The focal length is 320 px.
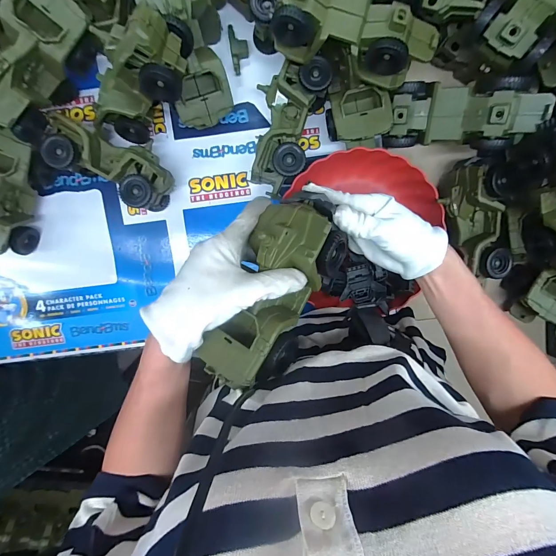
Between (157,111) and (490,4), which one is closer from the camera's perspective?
(490,4)

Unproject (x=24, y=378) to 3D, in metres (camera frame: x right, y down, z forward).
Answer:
(-0.540, 0.214, 0.674)

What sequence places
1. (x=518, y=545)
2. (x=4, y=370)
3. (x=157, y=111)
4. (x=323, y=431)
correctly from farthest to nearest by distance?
(x=4, y=370)
(x=157, y=111)
(x=323, y=431)
(x=518, y=545)

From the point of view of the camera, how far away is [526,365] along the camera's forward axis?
11.97 inches

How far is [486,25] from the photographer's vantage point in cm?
34.9

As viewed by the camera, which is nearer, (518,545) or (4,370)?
(518,545)

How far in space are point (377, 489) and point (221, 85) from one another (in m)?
0.47

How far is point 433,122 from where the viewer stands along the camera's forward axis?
0.42 metres

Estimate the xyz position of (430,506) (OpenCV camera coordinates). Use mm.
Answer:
(76, 114, 158)

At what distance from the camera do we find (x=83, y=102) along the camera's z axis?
48.9 cm

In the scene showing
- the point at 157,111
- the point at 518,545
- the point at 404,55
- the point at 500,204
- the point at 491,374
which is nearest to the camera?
the point at 518,545

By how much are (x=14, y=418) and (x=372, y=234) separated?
0.72m

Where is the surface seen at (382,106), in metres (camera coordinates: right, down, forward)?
(0.139, -0.230, 0.423)

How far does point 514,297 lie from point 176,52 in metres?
0.57

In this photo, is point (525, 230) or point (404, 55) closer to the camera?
point (404, 55)

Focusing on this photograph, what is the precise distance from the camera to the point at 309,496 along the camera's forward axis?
0.17m

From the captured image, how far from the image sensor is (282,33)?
0.36 metres

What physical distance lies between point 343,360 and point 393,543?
15.5 centimetres

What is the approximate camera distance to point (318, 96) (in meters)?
0.45

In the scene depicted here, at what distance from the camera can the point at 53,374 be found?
752mm

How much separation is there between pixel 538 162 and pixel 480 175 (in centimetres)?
6.0

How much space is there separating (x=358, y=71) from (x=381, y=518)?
443mm

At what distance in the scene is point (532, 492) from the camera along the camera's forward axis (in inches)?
6.25
